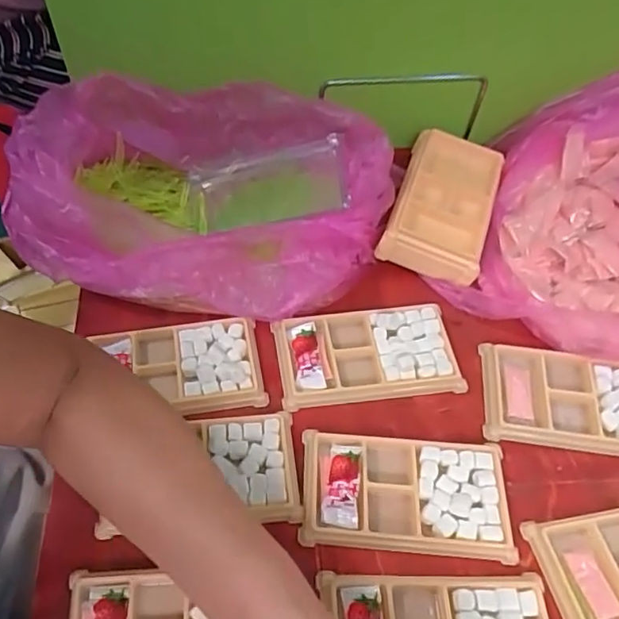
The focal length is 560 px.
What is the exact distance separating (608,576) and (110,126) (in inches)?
20.39

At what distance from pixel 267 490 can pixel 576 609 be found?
7.88 inches

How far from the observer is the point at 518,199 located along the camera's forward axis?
1.690ft

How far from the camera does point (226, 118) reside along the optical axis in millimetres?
517

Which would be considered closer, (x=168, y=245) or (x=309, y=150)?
(x=168, y=245)

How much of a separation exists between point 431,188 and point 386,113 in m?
0.108

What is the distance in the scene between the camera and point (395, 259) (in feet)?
1.626

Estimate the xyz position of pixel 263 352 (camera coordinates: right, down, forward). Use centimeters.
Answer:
(-3.9, 3.5, 45.9)

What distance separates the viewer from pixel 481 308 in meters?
0.473

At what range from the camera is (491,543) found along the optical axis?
36.8 centimetres

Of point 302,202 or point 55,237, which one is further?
point 302,202

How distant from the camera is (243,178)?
531 mm

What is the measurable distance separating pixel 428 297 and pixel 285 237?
0.442ft

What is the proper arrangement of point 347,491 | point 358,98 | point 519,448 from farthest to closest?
point 358,98, point 519,448, point 347,491

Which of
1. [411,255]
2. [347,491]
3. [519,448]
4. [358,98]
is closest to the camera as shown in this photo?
[347,491]

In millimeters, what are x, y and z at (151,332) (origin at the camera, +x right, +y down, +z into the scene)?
(-129, 18, 446)

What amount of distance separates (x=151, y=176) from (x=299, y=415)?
0.906 feet

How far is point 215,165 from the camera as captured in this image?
527 millimetres

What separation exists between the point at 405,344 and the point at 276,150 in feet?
0.702

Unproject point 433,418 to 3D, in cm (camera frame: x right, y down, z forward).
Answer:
(9.2, 8.2, 43.2)

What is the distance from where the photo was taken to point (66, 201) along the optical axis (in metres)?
0.436

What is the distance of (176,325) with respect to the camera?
448 millimetres

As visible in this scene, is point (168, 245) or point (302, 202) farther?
point (302, 202)
